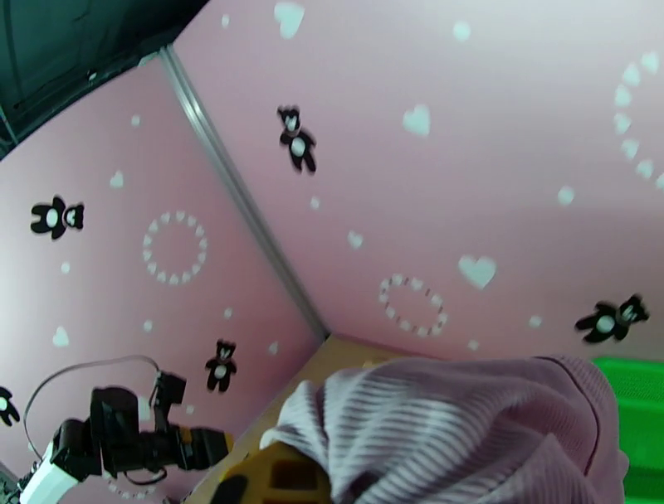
Not the pixel distance, the real one: how far is pixel (400,184) from pixel (148,33)? I need it in centimeters.
408.6
Please verify whether the lens is less than 200 cm from pixel (337,326).
yes
Report the depth value at pixel (148,33). I need it in centimeters.
279.2
Determine whether pixel (198,41) is positioned at a distance of less than 120 cm from the camera.
yes
